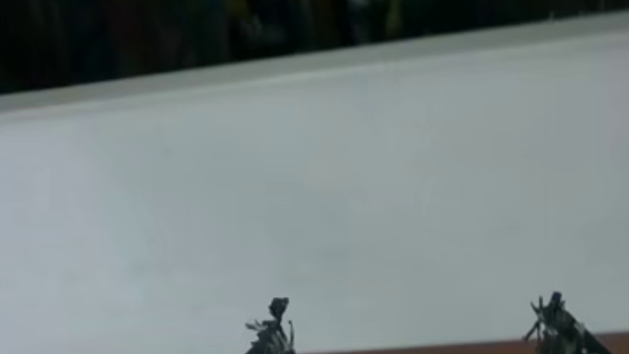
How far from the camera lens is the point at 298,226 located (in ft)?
2.300

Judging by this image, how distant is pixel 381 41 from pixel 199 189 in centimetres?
28.1

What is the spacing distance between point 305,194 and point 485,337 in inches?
11.27

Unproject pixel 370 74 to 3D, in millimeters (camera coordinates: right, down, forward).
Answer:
(63, -112, 623)

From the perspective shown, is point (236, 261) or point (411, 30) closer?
point (411, 30)

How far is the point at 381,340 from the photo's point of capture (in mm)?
728

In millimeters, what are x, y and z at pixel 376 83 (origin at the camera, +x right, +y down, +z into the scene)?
(69, -102, 624)

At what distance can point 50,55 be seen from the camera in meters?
0.790

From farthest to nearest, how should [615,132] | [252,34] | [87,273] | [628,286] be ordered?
[87,273]
[252,34]
[628,286]
[615,132]

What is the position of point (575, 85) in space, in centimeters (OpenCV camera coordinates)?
(27.8, -9.8, 57.4)

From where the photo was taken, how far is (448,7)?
25.71 inches

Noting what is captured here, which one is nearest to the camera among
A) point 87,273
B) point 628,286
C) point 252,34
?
point 628,286

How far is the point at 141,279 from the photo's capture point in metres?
0.776

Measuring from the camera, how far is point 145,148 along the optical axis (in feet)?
2.337

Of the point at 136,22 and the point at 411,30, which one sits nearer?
the point at 411,30

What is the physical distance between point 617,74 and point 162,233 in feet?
1.852

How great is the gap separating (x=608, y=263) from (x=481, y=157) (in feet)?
0.655

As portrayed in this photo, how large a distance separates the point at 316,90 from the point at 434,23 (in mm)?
164

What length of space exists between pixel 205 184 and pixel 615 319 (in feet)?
1.717

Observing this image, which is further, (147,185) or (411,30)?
(147,185)

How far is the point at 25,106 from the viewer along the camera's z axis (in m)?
0.735

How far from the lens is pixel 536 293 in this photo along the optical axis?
66.0cm

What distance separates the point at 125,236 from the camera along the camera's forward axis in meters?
0.759
